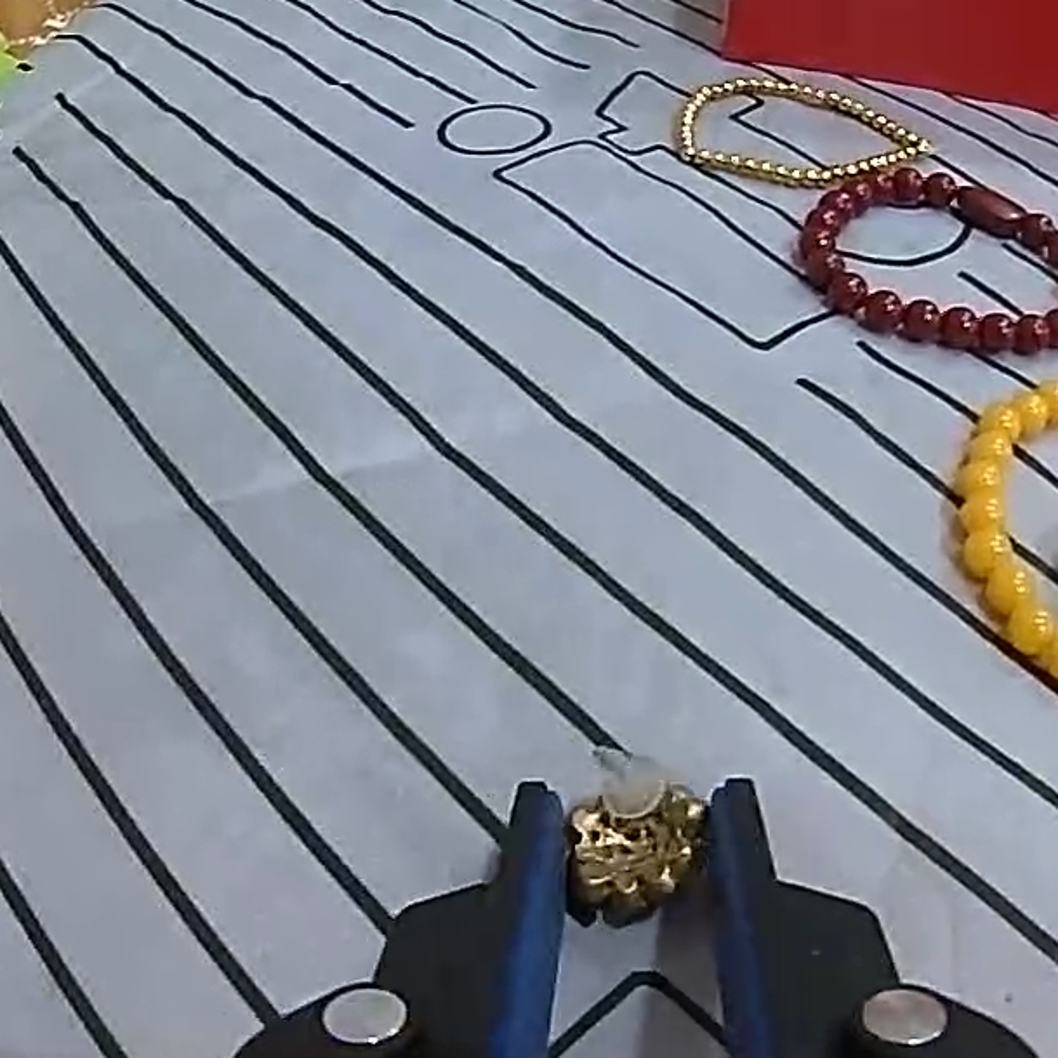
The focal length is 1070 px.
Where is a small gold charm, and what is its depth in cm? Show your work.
Position in the image: (634, 836)
Endpoints: (568, 810), (686, 876)
Size in the image = √((686 − 568)² + (876 − 810)²) = 135 px
Physical size ≈ 1.7 cm
Distance from the camera = focal length × physical size / size in the image = 1070 × 1.7 / 135 = 13.5 cm
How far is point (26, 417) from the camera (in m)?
0.17
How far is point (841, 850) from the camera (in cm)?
13.0
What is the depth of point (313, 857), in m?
0.12
